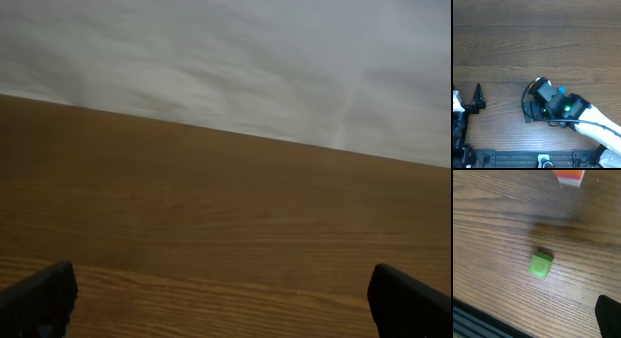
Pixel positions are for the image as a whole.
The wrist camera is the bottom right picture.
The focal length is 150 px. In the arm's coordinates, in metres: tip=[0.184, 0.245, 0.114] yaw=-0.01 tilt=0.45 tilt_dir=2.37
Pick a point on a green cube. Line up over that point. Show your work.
Green cube: pixel (540, 265)
Where the gripper would land: (549, 265)
Error right in the image ≈ -0.011 m
Error up in the image ≈ 0.000 m
Image right, in the arm's axes = (cos(yaw), sin(yaw)) = (cos(-0.01), sin(-0.01)) = (1.000, -0.010)
Image up, in the arm's axes = (-sin(yaw), cos(yaw)) = (0.010, 1.000)
Move = error right × image right + error up × image up = -0.011 × (1.000, -0.010) + 0.000 × (0.010, 1.000) = (-0.011, 0.000) m
New position = tip + move = (0.184, 0.245) + (-0.011, 0.000) = (0.173, 0.245) m
Length of the move = √((-0.011)² + 0.000²) = 0.011 m
Already lined up (within 0.02 m)? 0.011 < 0.02, so yes
